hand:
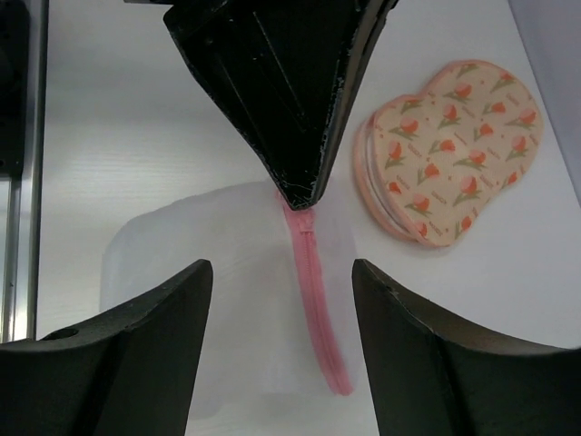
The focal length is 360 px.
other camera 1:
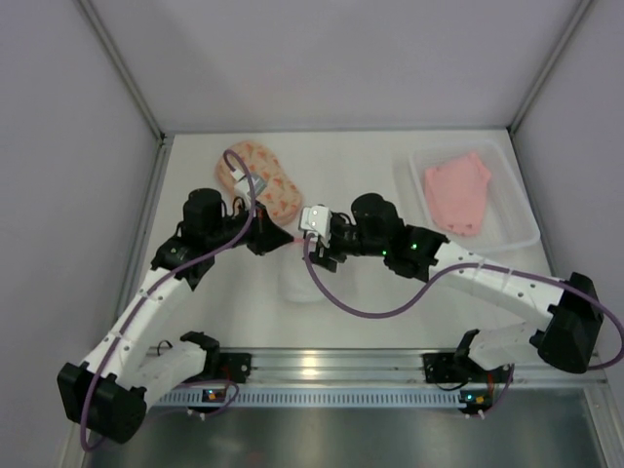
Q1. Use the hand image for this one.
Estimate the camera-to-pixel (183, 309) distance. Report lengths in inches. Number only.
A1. 4.4

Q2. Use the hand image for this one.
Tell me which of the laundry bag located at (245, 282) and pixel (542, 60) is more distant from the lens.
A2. pixel (542, 60)

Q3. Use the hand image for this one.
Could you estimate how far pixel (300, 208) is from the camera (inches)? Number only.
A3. 6.0

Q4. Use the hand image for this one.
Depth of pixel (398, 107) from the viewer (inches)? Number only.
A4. 17.8

